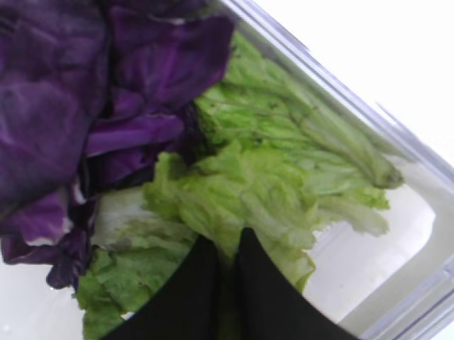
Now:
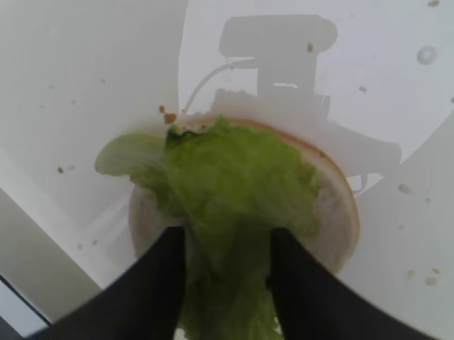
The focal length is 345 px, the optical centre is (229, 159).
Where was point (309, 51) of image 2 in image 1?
out of view
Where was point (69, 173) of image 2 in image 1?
out of view
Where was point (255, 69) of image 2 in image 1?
out of view
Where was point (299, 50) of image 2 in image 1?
out of view
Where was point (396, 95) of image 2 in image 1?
out of view
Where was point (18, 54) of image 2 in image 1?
out of view
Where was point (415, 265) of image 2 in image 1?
out of view
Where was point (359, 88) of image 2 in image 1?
out of view
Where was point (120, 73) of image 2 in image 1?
out of view
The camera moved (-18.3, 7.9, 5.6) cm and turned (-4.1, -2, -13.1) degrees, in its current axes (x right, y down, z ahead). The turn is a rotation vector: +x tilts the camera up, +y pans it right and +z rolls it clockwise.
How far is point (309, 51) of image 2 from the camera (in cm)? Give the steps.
Match in image 1: out of view, so can't triangulate
Depth by eye ≈ 12.2 cm
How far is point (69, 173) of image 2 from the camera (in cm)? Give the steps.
Match in image 1: out of view, so can't triangulate
Depth by eye ≈ 15.2 cm
